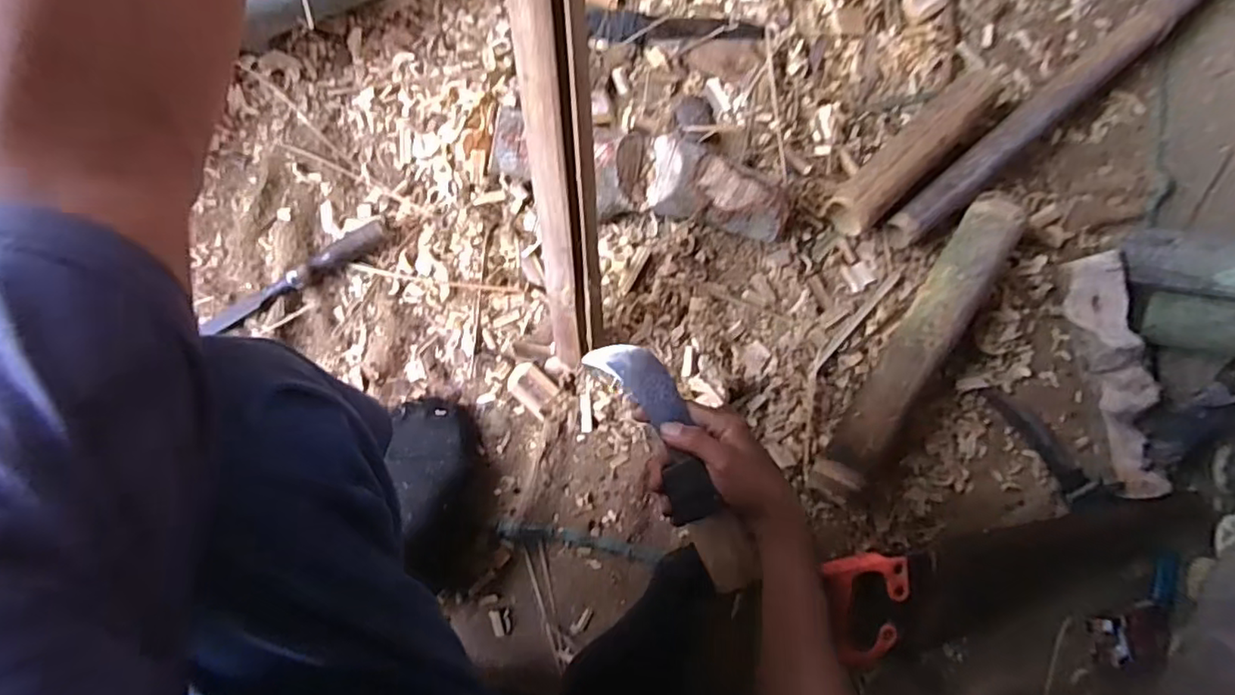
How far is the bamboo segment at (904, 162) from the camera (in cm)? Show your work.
Endpoints: (834, 227), (996, 75)
Physical size ≈ 27.1 cm
Size in the image = √((996 - 834)² + (227 - 75)²) = 222 px
Focal length ≈ 610 px
Depth = focal length · physical size / size in the image = 610 · 27.1 / 222 = 74.5 cm
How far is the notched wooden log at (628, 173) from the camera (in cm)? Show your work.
Endpoints: (490, 156), (787, 203)
Physical size ≈ 33.7 cm
Size in the image = √((787 - 490)² + (203 - 156)²) = 301 px
Depth = focal length · physical size / size in the image = 610 · 33.7 / 301 = 68.3 cm
